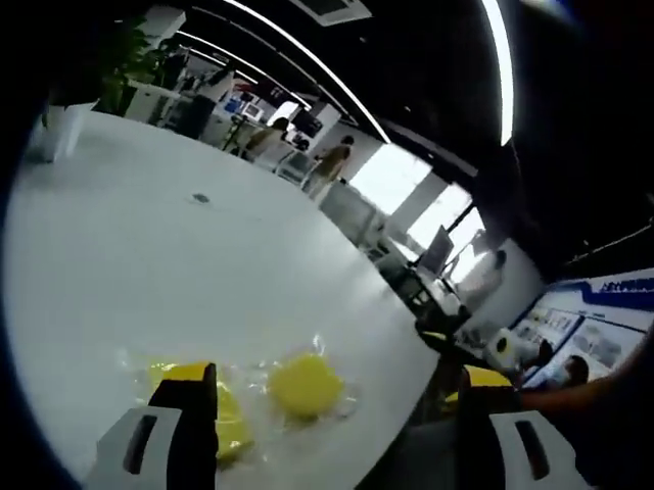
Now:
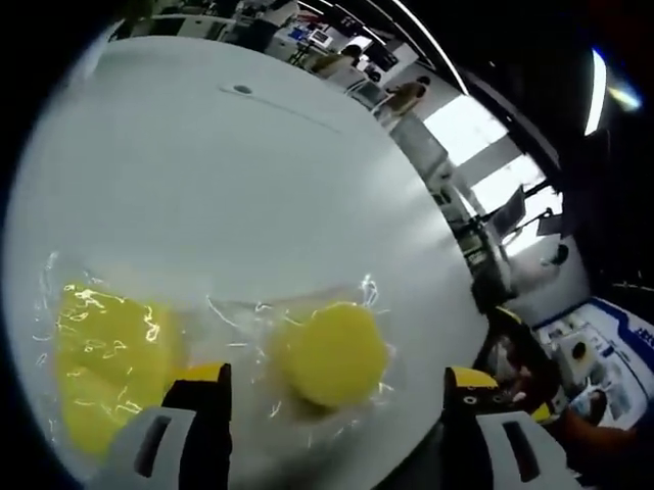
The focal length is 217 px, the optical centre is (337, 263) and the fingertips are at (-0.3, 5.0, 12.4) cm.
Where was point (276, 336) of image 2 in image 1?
[272, 378]
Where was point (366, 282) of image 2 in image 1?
[316, 340]
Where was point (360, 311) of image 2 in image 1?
[315, 357]
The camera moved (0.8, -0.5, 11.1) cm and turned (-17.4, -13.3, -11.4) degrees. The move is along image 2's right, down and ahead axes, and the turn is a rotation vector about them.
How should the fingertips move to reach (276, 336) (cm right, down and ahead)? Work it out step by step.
In image 1: (272, 378)
Lens distortion: too large to triangulate
Depth ≈ 15.0 cm
Right of the camera ≈ -4.6 cm
Down from the camera ≈ 5.4 cm
From the fingertips = (right, down, depth) − fingertips = (-4.6, 5.4, 15.0) − (-0.3, 5.0, 12.4) = (-4.3, 0.4, 2.6) cm
Between the fingers? no
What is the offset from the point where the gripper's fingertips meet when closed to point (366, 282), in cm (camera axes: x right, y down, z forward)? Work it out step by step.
In image 1: (316, 340)
Lens distortion: too large to triangulate
Depth ≈ 24.6 cm
Right of the camera = (x − centre x) × depth ÷ focal length = (366 − 337) × 24.6 ÷ 217 = 3.3 cm
Down from the camera = (y − centre y) × depth ÷ focal length = (282 − 263) × 24.6 ÷ 217 = 2.2 cm
From the fingertips = (right, down, depth) − fingertips = (3.3, 2.2, 24.6) − (-0.3, 5.0, 12.4) = (3.6, -2.8, 12.2) cm
Between the fingers? no
